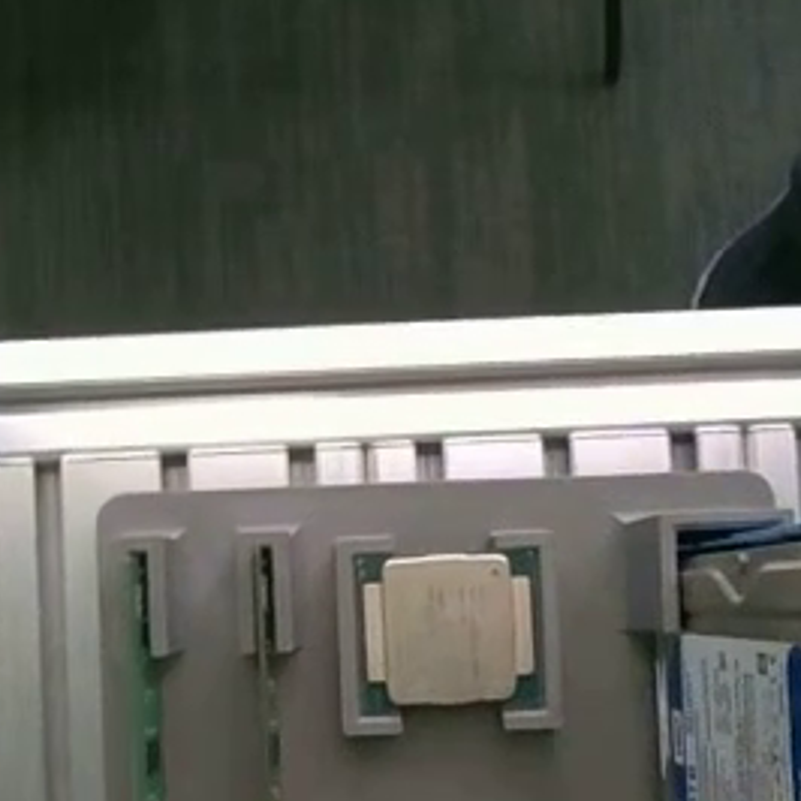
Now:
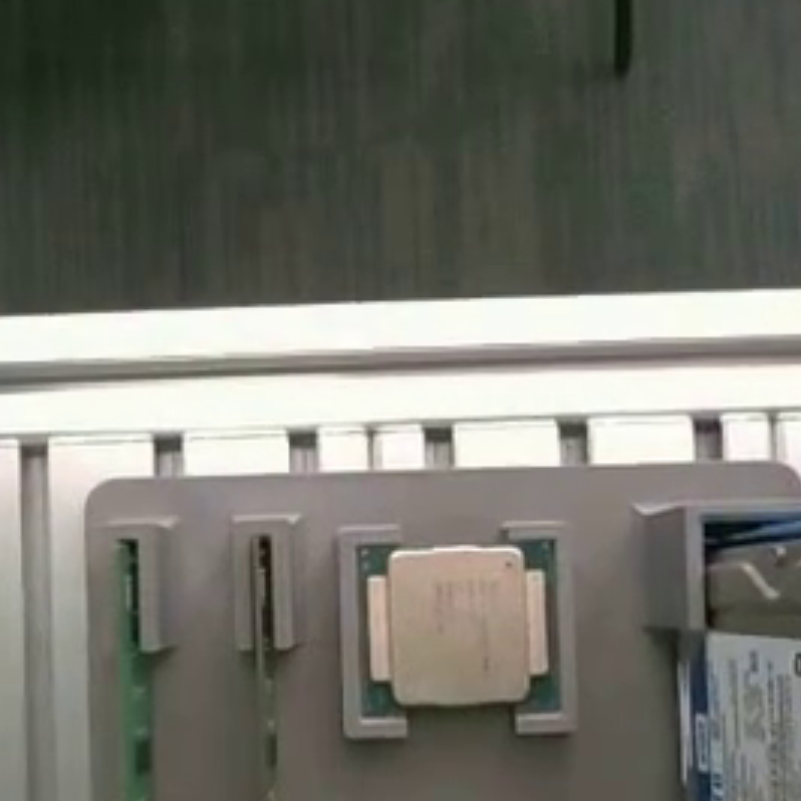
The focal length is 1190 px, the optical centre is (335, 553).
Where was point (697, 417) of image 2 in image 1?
[673, 429]
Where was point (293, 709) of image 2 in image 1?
[294, 709]
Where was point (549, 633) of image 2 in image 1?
[535, 636]
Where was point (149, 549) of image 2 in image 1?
[157, 560]
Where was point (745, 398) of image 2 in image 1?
[718, 412]
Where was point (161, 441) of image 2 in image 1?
[167, 457]
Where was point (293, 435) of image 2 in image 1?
[292, 450]
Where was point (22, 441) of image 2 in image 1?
[36, 458]
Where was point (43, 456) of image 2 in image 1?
[56, 472]
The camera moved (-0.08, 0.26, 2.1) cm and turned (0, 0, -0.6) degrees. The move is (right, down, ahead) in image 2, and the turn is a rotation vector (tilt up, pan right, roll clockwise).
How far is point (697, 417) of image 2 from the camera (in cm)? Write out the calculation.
Same point in image 1: (673, 429)
Lens distortion: small
Corrected for the turn = (673, 429) rotated by (0, 0, 0.6) degrees = (674, 433)
Disparity in x = 674 - 697 = -23 px
Pixels from centre = 674 - 335 = 339 px
Depth = (focal length × move right - pixels from centre × move ahead) / disparity = (1190 × (-0.08) - 339 × 2.1) / (-23) = (-95.2 - 711.9) / (-23) = -807.1 / (-23) = 35.1 cm
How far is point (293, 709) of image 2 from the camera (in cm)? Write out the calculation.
Same point in image 1: (294, 709)
Lens distortion: small
Corrected for the turn = (294, 709) rotated by (0, 0, 0.6) degrees = (292, 709)
Disparity in x = 292 - 293 = -1 px, too small to triangulate
Depth by eye ≈ 33.9 cm
